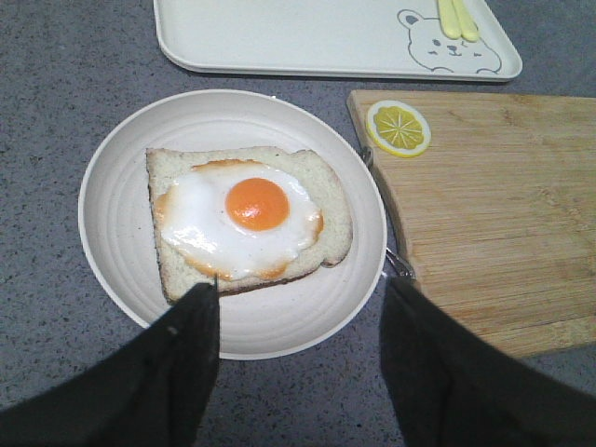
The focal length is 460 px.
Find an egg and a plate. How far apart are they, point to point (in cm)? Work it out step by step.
Egg: pixel (238, 218), depth ≈ 29.3 cm
Plate: pixel (277, 320), depth ≈ 28.7 cm
Offset in the image plane ≈ 6.9 cm
Depth offset = 29.3 - 28.7 = 0.6 cm
Straight-line distance = √(offset in the image plane² + depth offset²) = √(6.9² + 0.6²) = 6.9 cm
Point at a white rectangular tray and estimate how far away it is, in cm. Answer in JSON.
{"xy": [292, 37], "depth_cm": 43.3}
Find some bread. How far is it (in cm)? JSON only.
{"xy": [166, 165], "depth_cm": 30.3}
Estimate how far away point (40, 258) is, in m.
0.272
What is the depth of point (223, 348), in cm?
25.6
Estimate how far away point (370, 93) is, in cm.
40.2
